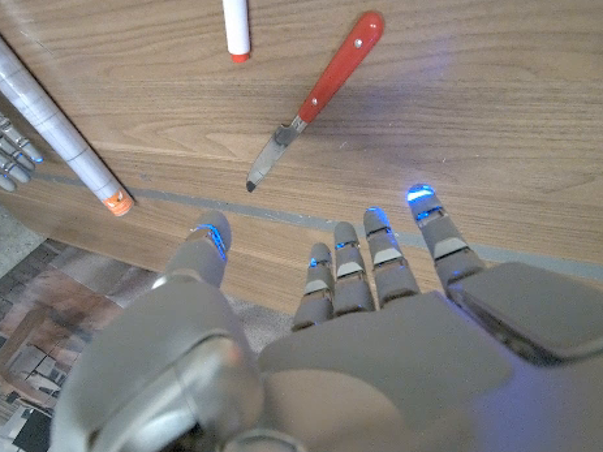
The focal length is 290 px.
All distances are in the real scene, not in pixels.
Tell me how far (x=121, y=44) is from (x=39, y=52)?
13.0 centimetres

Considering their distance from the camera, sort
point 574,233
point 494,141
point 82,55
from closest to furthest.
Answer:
point 494,141 → point 574,233 → point 82,55

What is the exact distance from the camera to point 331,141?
0.271 m

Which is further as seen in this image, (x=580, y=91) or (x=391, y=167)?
(x=391, y=167)

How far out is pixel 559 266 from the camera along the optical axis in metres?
0.288

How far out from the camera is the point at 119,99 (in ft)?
1.037

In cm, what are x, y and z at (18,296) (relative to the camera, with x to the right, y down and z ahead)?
(-70.5, 16.1, 63.9)

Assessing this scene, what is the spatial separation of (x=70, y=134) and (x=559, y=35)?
19.05 inches

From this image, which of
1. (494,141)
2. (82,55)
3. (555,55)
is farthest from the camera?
(82,55)

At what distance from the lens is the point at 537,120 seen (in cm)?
21.5

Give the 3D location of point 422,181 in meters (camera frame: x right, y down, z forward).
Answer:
(0.105, -0.035, 0.272)

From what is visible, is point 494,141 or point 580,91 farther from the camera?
point 494,141

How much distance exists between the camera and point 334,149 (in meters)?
0.276

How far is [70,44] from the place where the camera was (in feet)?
0.934

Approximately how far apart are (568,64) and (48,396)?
823mm

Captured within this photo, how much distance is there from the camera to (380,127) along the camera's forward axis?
0.249 m

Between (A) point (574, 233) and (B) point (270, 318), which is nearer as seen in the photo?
(A) point (574, 233)

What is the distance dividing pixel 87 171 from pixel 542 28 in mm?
482

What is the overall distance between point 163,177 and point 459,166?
349mm

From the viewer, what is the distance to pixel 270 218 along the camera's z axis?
0.375m

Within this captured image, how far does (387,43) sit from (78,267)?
2.721ft

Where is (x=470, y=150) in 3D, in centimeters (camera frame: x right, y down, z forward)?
(12.8, -5.3, 24.1)

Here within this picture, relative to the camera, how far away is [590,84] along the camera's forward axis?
19.4 centimetres
